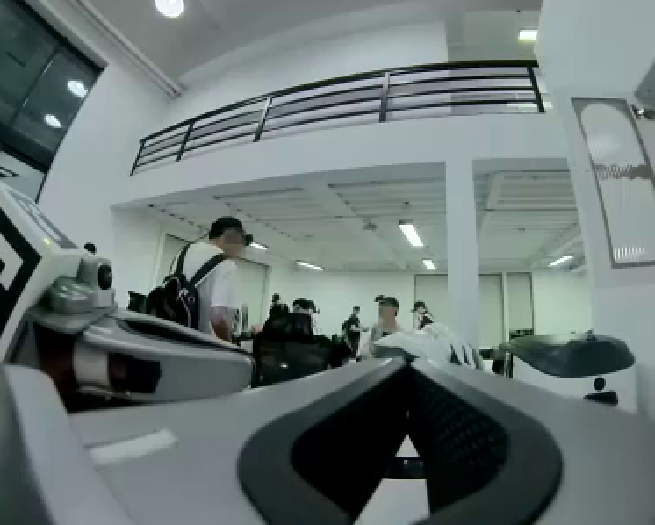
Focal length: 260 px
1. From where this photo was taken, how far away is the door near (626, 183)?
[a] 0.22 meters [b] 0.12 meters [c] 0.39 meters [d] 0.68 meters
[c]
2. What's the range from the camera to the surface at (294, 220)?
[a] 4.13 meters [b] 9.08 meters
[a]
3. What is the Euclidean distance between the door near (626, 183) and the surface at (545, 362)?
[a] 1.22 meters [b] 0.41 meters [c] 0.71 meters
[c]
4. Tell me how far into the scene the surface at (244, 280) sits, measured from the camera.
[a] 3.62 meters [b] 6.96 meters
[b]
